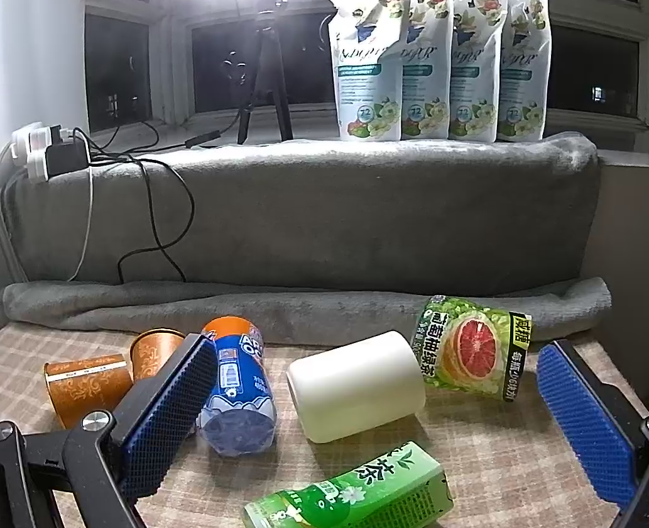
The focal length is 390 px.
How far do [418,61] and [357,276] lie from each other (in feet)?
0.860

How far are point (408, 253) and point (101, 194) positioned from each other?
1.157 feet

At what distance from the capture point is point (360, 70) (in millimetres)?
413

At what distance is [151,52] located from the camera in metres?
0.911

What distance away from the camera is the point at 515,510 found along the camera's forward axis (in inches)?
7.64

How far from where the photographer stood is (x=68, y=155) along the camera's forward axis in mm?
403

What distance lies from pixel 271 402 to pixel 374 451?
0.277 feet

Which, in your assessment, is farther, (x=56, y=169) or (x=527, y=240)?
(x=56, y=169)

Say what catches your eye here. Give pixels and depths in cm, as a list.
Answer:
- green tea cup (350, 516): 16.4 cm
- white cup (355, 396): 25.3 cm
- grey blanket roll (309, 304): 37.9 cm
- blue-orange cup (237, 393): 25.7 cm
- grapefruit-print cup (469, 352): 26.7 cm

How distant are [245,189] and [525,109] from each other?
0.347 metres

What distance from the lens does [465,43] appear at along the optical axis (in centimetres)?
39.4

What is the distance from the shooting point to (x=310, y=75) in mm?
1011

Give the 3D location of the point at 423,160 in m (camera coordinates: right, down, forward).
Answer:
(0.091, -0.096, 0.343)

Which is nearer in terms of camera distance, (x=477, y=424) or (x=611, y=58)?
(x=477, y=424)

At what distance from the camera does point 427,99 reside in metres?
0.423

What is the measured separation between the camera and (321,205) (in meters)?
0.371

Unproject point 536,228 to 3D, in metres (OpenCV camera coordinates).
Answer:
(0.216, -0.034, 0.354)

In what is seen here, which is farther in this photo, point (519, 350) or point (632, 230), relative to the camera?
point (632, 230)
